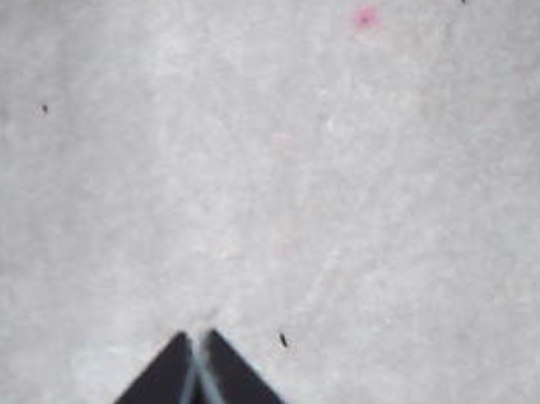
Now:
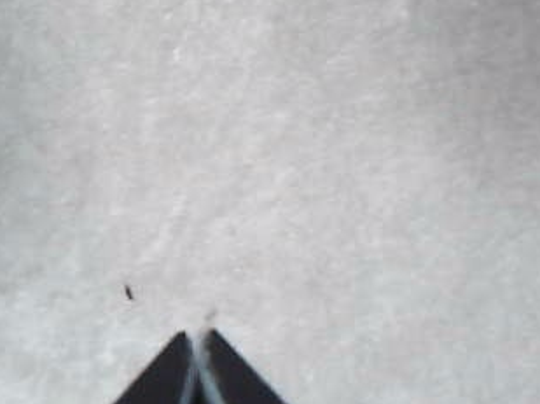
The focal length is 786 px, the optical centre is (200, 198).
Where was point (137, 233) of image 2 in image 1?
[292, 285]
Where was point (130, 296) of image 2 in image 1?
[284, 343]
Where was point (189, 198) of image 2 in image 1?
[342, 253]
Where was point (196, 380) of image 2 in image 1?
on the gripper
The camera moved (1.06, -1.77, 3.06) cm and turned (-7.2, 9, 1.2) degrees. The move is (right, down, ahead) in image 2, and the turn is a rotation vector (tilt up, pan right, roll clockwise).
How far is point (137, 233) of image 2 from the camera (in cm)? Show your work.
Match in image 1: (292, 285)
Lens distortion: small
Without the rotation = (292, 285) rotated by (7.2, -9, -1.2) degrees = (169, 185)
Disparity in y = 185 − 233 = -48 px
Pixels from centre = 185 − 198 = -13 px
Depth = (focal length × move down − pixels from centre × move ahead) ÷ disparity = (786 × (-1.77) − (-13) × 3.06) ÷ (-48) = (-1391.22 − (-39.78)) ÷ (-48) = -1351.44 ÷ (-48) = 28.2 cm
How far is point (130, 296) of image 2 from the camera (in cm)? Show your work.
Match in image 1: (284, 343)
Lens distortion: small
Without the rotation = (284, 343) rotated by (7.2, -9, -1.2) degrees = (162, 242)
Disparity in y = 242 − 296 = -54 px
Pixels from centre = 242 − 198 = 44 px
Depth = (focal length × move down − pixels from centre × move ahead) ÷ disparity = (786 × (-1.77) − 44 × 3.06) ÷ (-54) = (-1391.22 − 134.64) ÷ (-54) = -1525.86 ÷ (-54) = 28.3 cm
